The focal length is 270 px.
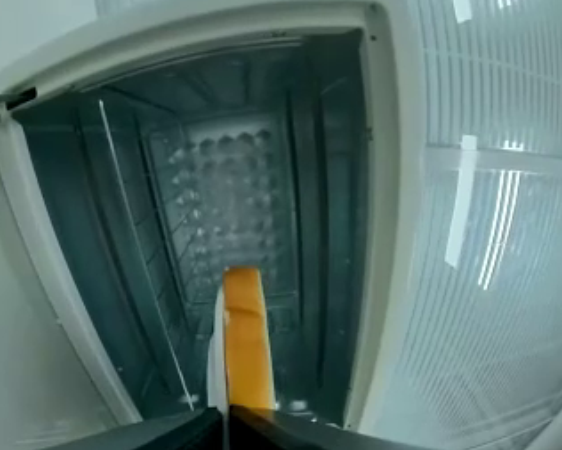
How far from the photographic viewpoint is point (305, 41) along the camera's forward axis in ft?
0.448

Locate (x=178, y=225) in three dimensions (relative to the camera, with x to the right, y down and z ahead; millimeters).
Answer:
(-150, -3, 380)

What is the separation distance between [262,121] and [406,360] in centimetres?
61.4

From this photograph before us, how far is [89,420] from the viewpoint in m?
0.163

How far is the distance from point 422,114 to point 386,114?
1.9 centimetres

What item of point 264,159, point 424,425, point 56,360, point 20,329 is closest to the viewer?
point 20,329

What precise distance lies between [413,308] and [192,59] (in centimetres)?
58.5

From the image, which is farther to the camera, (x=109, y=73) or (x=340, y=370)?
(x=340, y=370)

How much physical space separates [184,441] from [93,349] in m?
0.168

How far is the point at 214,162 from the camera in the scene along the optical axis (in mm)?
359

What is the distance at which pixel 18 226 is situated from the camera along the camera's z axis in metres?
0.128

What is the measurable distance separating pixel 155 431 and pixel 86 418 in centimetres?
19.8

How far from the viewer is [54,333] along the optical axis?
153 millimetres

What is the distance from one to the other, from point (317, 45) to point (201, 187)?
26.6cm

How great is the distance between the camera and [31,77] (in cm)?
10.3

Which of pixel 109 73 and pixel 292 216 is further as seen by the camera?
pixel 292 216

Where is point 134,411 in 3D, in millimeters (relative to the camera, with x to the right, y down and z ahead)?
(-140, 185, 198)

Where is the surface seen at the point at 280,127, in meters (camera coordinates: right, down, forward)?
(0.001, -0.125, 0.347)

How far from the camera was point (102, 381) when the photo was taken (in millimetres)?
175

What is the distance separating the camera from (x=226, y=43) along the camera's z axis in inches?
5.04

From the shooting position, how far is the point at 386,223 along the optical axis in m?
0.153

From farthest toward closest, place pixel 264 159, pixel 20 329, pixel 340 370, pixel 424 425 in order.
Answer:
pixel 424 425 → pixel 264 159 → pixel 340 370 → pixel 20 329
